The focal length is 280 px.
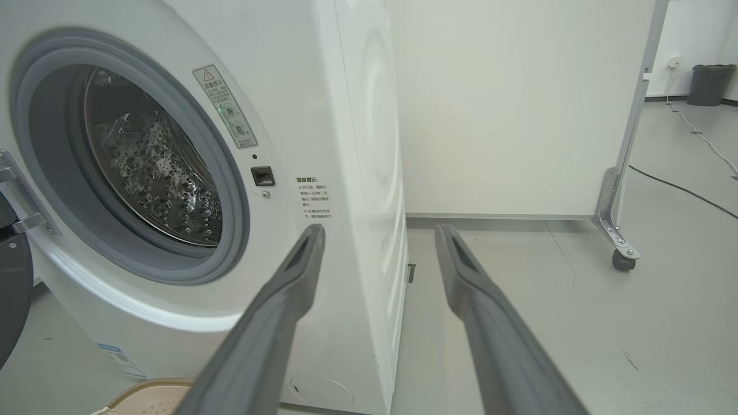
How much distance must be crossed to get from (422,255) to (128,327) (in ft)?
2.278

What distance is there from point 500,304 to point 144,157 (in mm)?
587

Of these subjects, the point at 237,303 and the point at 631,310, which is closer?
the point at 237,303

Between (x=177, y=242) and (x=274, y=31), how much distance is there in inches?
15.78

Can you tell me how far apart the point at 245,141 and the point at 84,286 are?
39.7 cm

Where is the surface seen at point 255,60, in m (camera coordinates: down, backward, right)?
(-0.113, -0.218, -0.088)

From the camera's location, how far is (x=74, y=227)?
14.98 inches

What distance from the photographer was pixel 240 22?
20.6cm

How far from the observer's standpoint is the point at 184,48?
0.237 m

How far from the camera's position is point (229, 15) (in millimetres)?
205

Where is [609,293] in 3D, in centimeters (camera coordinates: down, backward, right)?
(21.0, -65.4, 57.1)

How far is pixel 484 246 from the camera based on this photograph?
2.850ft

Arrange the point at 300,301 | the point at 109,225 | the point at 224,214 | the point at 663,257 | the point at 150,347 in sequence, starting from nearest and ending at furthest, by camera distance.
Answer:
the point at 300,301 → the point at 224,214 → the point at 109,225 → the point at 150,347 → the point at 663,257

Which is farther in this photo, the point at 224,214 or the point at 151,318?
the point at 151,318

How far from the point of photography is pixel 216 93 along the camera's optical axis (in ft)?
0.832

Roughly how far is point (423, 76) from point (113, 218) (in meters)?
0.705

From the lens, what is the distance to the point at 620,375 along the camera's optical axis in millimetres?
489

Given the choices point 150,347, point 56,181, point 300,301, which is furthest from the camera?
point 150,347

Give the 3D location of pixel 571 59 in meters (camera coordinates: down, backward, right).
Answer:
(-0.336, -0.635, 0.467)

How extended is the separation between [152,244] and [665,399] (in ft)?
2.910

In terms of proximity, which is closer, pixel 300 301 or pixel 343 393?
pixel 300 301

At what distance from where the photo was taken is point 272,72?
0.220 meters

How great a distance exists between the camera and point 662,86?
7.292 feet
